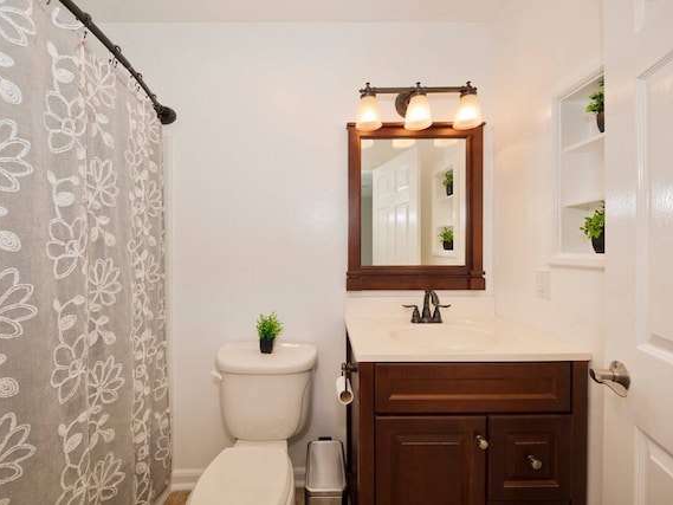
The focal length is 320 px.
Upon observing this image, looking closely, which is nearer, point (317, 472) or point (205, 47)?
point (317, 472)

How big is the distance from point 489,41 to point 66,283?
1991 mm

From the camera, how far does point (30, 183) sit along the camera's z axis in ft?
2.51

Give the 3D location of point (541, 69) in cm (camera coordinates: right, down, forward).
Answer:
(77, -69, 120)

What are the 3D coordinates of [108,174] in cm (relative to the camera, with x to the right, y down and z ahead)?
(-77, -26, 107)

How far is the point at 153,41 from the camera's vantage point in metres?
1.55

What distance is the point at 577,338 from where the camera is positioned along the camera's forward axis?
1028 millimetres

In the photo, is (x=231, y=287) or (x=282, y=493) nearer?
(x=282, y=493)

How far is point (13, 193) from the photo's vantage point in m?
0.73

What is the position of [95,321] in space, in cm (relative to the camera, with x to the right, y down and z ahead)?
(-77, 22, 102)

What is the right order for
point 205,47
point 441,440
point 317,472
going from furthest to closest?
point 205,47, point 317,472, point 441,440

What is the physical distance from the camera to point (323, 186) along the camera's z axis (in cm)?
158

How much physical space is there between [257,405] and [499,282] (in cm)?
125

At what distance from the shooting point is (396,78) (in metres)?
1.57

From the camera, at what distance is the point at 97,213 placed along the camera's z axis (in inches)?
40.3

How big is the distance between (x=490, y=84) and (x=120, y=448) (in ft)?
7.21

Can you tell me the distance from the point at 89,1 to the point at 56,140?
3.57 feet

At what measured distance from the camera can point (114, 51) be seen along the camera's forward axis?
1.10m

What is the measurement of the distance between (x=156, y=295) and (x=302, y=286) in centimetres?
65

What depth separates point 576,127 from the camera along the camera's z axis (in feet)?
3.66

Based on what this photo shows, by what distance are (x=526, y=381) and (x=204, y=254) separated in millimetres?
1420

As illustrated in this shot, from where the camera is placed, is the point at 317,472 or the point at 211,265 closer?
the point at 317,472

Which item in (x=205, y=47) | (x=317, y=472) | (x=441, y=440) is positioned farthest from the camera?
(x=205, y=47)
